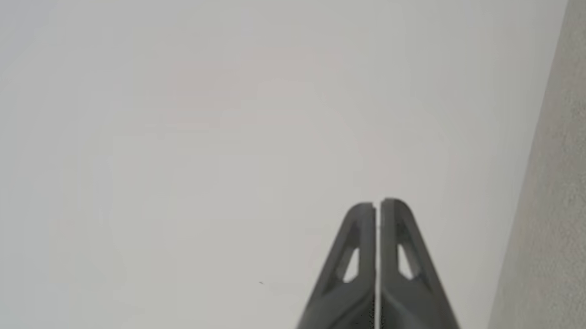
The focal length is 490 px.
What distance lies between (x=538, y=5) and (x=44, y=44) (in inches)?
20.72

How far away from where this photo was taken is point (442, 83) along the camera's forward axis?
0.53m

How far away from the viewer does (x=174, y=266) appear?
680 millimetres

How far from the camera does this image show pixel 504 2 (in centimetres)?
48.5

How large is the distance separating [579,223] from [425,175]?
0.29 metres

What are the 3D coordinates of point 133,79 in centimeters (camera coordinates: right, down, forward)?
(-17.2, -9.4, 56.7)

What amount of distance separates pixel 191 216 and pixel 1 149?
22.6 centimetres

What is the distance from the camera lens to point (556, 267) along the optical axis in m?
0.33

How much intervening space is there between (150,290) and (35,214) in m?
0.17

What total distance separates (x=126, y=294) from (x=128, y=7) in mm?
382

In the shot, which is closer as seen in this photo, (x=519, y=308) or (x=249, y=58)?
(x=519, y=308)

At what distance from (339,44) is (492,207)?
0.28 meters

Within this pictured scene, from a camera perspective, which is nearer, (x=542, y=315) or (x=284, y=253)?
(x=542, y=315)

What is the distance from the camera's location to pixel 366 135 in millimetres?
571

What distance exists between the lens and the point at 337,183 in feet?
1.99

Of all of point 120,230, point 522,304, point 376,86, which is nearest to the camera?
point 522,304

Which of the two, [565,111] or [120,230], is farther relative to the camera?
[120,230]

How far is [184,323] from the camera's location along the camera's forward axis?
72.5 cm

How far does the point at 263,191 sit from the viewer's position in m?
0.62

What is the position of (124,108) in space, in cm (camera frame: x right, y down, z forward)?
(-18.6, -6.4, 58.2)

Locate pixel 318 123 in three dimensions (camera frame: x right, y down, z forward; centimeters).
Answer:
(3.0, -4.7, 57.0)

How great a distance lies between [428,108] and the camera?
1.797ft

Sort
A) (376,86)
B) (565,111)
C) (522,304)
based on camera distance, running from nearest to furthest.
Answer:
(565,111) → (522,304) → (376,86)
